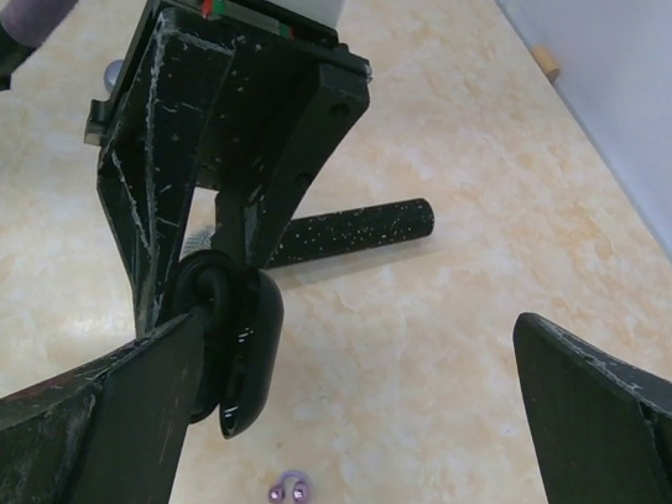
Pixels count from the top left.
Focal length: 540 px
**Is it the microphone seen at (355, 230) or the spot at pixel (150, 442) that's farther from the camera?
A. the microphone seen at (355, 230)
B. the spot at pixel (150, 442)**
A.

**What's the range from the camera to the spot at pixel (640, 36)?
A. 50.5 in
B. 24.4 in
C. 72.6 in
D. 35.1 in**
B.

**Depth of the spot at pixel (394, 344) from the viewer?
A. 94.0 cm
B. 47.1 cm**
B.

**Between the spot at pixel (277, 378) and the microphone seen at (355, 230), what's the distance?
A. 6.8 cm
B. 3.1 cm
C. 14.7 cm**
C.

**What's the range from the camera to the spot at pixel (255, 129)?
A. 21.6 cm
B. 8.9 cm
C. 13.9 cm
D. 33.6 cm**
A.

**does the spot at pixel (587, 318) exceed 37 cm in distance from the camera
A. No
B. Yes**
B.

